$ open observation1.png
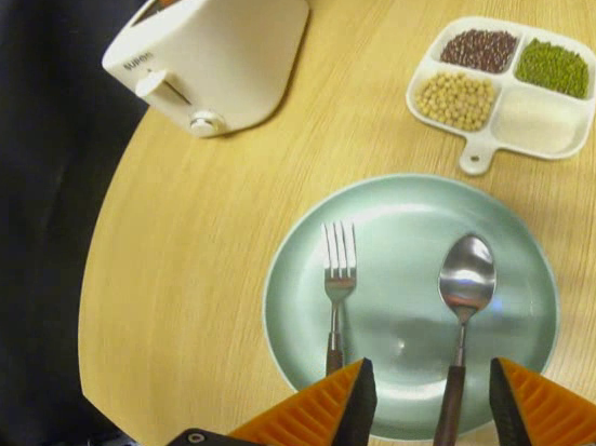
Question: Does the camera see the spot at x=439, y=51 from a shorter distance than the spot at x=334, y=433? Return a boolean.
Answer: false

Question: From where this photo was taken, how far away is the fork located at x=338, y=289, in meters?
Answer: 0.261 m

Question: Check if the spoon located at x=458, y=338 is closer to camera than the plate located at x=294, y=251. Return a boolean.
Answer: true

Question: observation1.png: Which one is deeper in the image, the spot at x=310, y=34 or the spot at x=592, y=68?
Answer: the spot at x=310, y=34

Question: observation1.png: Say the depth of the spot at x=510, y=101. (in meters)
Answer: 0.241 m

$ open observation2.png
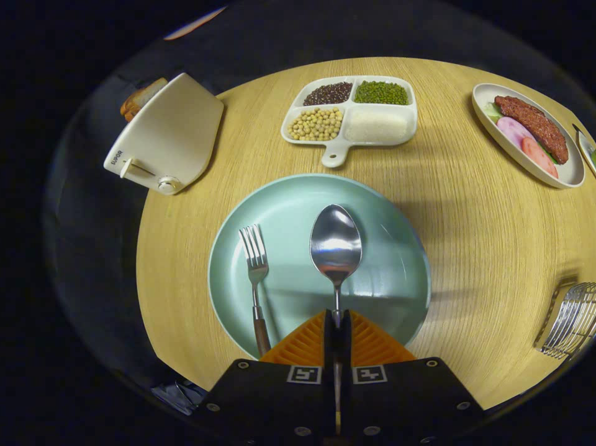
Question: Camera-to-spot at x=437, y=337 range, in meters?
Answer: 0.125 m

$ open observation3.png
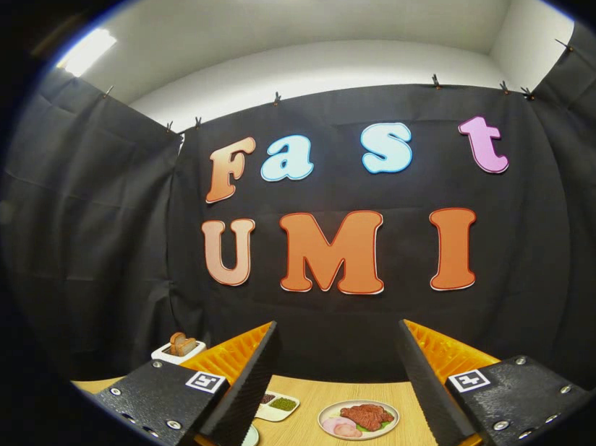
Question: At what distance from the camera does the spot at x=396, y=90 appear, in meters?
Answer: 0.787 m

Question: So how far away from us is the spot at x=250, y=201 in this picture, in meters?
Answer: 0.940 m

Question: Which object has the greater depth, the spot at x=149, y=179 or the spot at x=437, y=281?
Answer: the spot at x=149, y=179

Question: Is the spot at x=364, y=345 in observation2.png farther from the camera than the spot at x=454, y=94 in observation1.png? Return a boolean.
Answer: false

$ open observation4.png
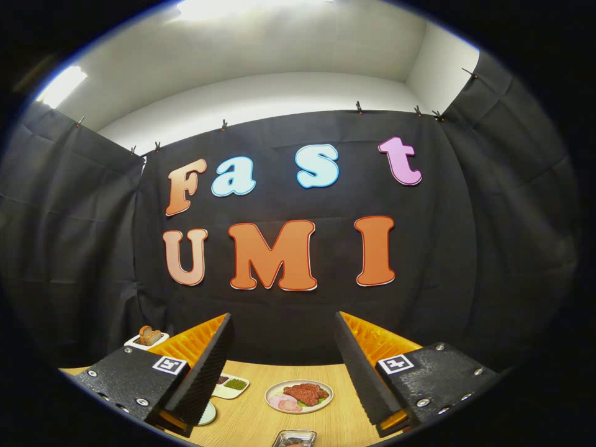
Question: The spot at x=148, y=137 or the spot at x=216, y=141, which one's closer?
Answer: the spot at x=216, y=141

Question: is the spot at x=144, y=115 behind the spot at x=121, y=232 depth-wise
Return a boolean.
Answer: true

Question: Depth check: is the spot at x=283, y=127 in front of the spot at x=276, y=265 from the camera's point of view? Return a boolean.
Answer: false

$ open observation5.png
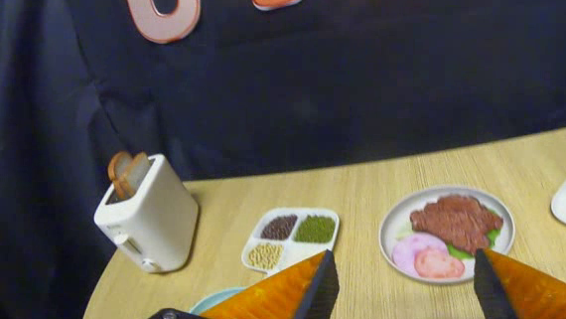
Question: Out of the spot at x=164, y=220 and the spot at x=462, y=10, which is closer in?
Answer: the spot at x=462, y=10

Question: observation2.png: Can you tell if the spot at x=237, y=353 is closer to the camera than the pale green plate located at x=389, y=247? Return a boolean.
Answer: false

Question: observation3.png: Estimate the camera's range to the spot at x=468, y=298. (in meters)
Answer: 0.577 m

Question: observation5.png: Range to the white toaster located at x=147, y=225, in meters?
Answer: 0.537 m

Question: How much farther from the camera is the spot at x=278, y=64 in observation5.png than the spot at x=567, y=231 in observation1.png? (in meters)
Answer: 0.483 m

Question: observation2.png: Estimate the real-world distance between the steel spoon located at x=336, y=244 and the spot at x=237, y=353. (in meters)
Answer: 0.210 m

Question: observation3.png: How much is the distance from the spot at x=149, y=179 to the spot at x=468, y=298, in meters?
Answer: 1.536 m

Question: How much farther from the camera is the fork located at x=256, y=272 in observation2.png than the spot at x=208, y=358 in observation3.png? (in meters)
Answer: 0.103 m

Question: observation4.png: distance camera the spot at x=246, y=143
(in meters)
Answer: 0.930 m

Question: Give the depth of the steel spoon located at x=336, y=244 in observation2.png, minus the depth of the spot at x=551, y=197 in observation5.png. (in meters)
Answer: -0.238 m

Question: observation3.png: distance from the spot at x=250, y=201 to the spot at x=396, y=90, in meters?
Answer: 0.809 m

